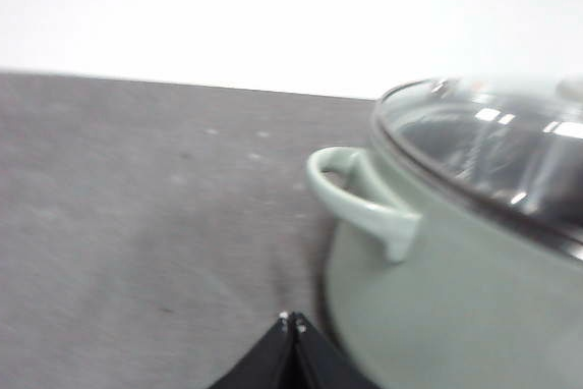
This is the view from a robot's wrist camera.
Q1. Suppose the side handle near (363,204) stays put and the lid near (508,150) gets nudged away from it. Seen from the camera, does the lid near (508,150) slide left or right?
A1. right

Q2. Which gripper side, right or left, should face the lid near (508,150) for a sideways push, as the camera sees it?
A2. right

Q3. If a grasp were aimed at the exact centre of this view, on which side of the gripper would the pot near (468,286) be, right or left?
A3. right

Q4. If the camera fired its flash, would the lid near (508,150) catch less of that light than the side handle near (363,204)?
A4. yes

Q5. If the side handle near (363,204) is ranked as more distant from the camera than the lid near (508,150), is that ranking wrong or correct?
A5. wrong

